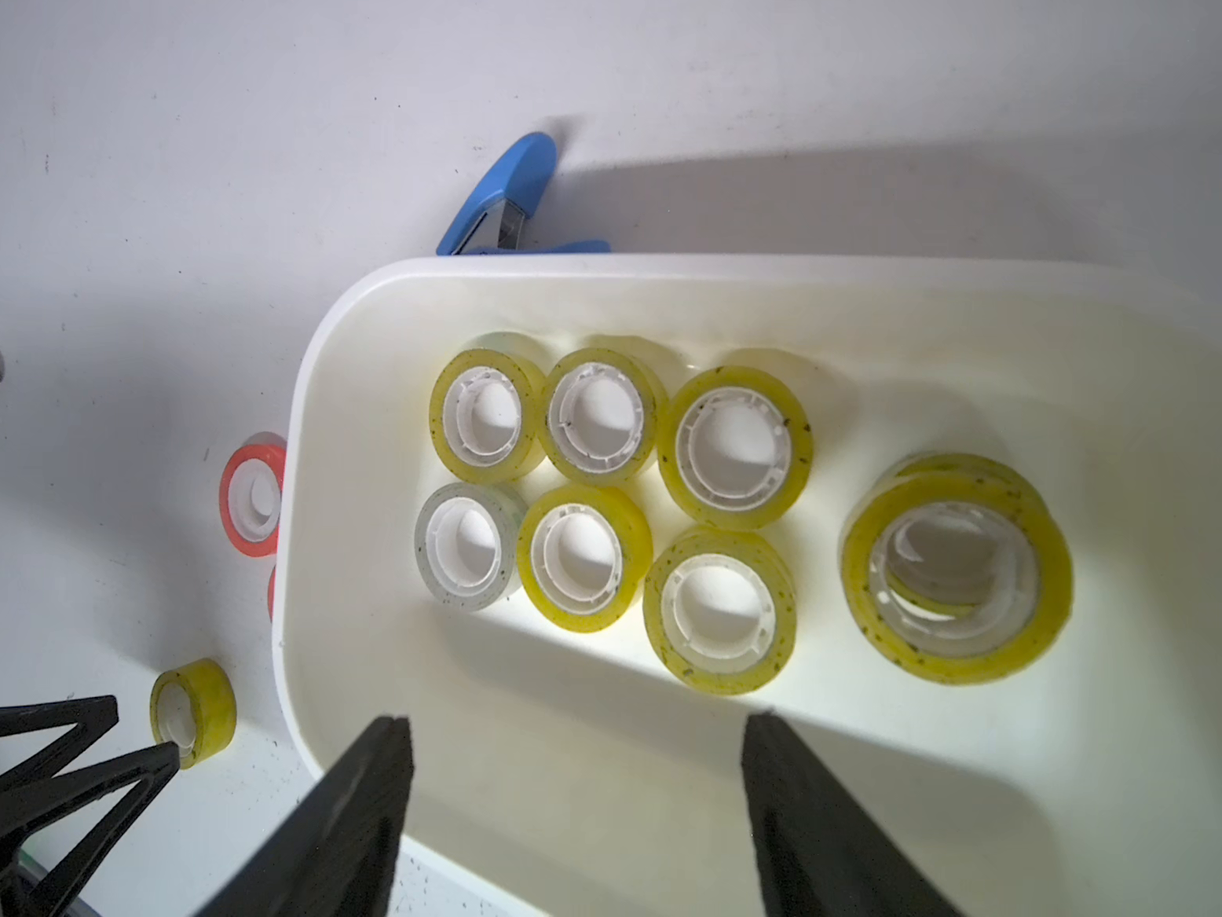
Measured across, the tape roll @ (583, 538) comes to 4.9 cm.
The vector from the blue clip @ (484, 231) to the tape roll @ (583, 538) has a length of 11.8 cm.
